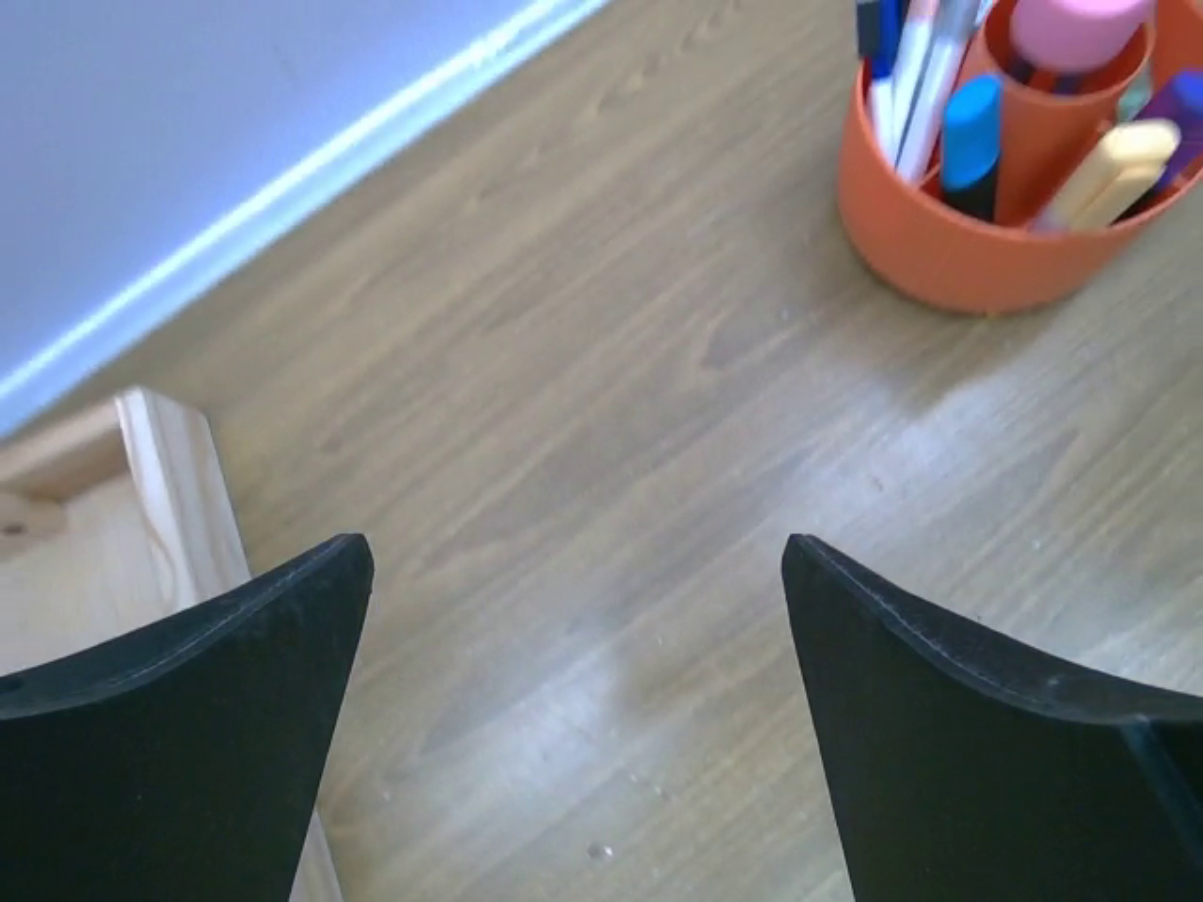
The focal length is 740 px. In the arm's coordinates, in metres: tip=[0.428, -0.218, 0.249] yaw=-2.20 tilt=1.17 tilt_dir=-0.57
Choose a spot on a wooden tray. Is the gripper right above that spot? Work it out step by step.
Wooden tray: pixel (179, 470)
Going straight down, the gripper lands at: (658, 628)
Offset right in the picture ≈ -0.248 m
Offset up in the picture ≈ 0.081 m
Picture right, in the arm's axes = (cos(yaw), sin(yaw)) = (cos(-2.20), sin(-2.20)) = (-0.589, -0.808)
Picture up, in the arm's axes = (-sin(yaw), cos(yaw)) = (0.808, -0.589)
Move = offset right × picture right + offset up × picture up = -0.248 × (-0.589, -0.808) + 0.081 × (0.808, -0.589) = (0.212, 0.153) m
Goal = tip + move = (0.428, -0.218) + (0.212, 0.153) = (0.640, -0.065) m
Length of the move = √(0.212² + 0.153²) = 0.261 m
Lined up (within 0.02 m)? 0.261 ≥ 0.02, so no
